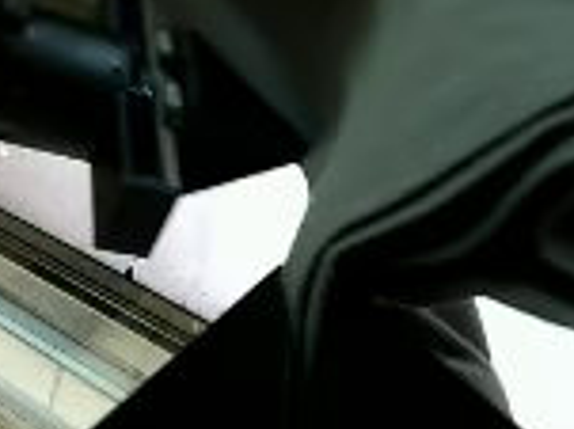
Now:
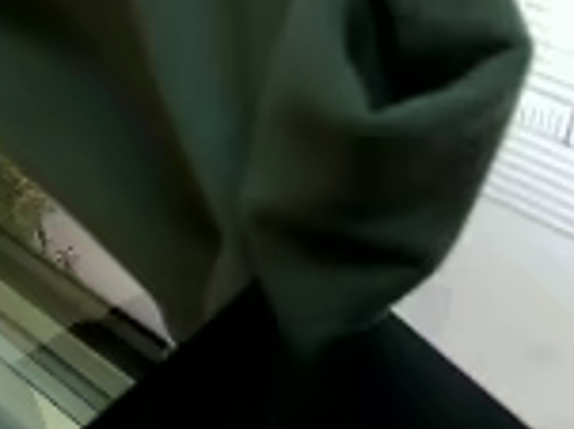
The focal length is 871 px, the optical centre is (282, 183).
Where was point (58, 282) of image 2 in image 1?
out of view
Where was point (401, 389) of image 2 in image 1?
on the gripper
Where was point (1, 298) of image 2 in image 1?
out of view
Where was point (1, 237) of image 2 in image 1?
out of view
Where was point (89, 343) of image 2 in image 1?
out of view
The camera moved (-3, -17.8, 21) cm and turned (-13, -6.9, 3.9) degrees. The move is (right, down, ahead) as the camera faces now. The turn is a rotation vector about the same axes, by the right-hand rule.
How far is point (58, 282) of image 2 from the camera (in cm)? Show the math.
Same point in image 1: out of view, so can't triangulate
Estimated depth ≈ 48.0 cm
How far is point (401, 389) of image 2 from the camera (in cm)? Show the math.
Same point in image 1: it moves with the camera, so can't triangulate
Estimated depth ≈ 11.2 cm
